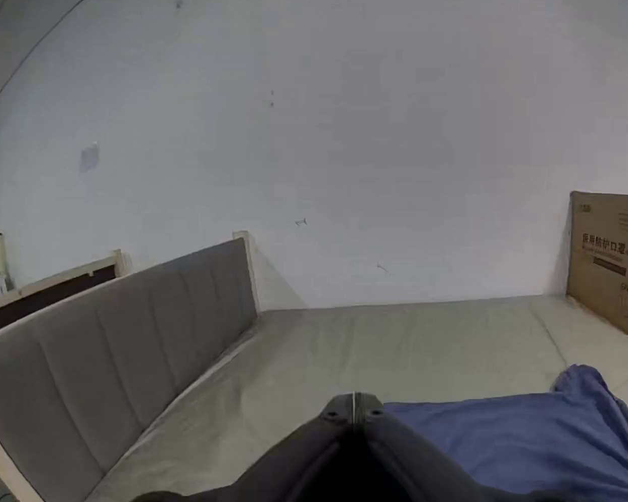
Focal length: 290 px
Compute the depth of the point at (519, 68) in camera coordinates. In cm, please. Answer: 91.0 centimeters
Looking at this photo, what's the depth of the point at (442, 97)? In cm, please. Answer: 102.9 centimeters
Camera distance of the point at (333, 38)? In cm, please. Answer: 108.0 centimeters
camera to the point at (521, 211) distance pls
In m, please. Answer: 1.032 meters
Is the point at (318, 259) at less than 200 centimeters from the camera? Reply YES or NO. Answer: YES
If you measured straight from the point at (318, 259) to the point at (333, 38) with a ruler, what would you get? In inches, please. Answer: 40.1 inches
